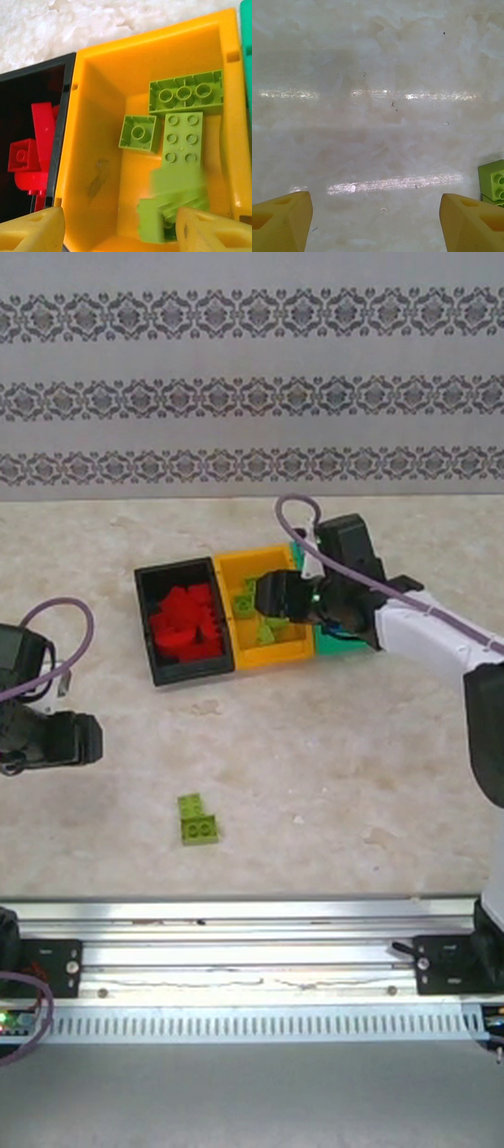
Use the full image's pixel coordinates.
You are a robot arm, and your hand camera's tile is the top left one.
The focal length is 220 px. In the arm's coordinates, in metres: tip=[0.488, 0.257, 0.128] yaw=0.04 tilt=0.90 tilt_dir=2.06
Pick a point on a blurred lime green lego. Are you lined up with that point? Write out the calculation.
Blurred lime green lego: at (168, 207)
Where the gripper would land, going straight down: (170, 215)
Error right in the picture ≈ -0.002 m
Error up in the picture ≈ 0.005 m
Picture right, in the arm's axes = (cos(yaw), sin(yaw)) = (cos(0.04), sin(0.04)) = (0.999, 0.040)
Picture up, in the arm's axes = (-sin(yaw), cos(yaw)) = (-0.040, 0.999)
Move = error right × picture right + error up × picture up = -0.002 × (0.999, 0.040) + 0.005 × (-0.040, 0.999) = (-0.002, 0.005) m
New position = tip + move = (0.488, 0.257) + (-0.002, 0.005) = (0.486, 0.262) m
Length of the move = √((-0.002)² + 0.005²) = 0.005 m
Lined up (within 0.02 m)? 0.005 < 0.02, so yes
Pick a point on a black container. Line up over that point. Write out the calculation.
Black container: at (3, 139)
Where the gripper would land, going straight down: (170, 215)
Error right in the picture ≈ -0.172 m
Error up in the picture ≈ 0.077 m
Picture right, in the arm's axes = (cos(yaw), sin(yaw)) = (cos(0.04), sin(0.04)) = (0.999, 0.040)
Picture up, in the arm's axes = (-sin(yaw), cos(yaw)) = (-0.040, 0.999)
Move = error right × picture right + error up × picture up = -0.172 × (0.999, 0.040) + 0.077 × (-0.040, 0.999) = (-0.175, 0.070) m
New position = tip + move = (0.488, 0.257) + (-0.175, 0.070) = (0.313, 0.327) m
Length of the move = √((-0.175)² + 0.070²) = 0.188 m
Lined up already (within 0.02 m)? 0.188 ≥ 0.02, so no
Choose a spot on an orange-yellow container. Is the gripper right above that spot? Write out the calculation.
Orange-yellow container: at (102, 111)
Where the gripper would land, going straight down: (170, 215)
Error right in the picture ≈ -0.052 m
Error up in the picture ≈ 0.087 m
Picture right, in the arm's axes = (cos(yaw), sin(yaw)) = (cos(0.04), sin(0.04)) = (0.999, 0.040)
Picture up, in the arm's axes = (-sin(yaw), cos(yaw)) = (-0.040, 0.999)
Move = error right × picture right + error up × picture up = -0.052 × (0.999, 0.040) + 0.087 × (-0.040, 0.999) = (-0.055, 0.085) m
New position = tip + move = (0.488, 0.257) + (-0.055, 0.085) = (0.433, 0.342) m
Length of the move = √((-0.055)² + 0.085²) = 0.101 m
Lined up (within 0.02 m)? 0.101 ≥ 0.02, so no
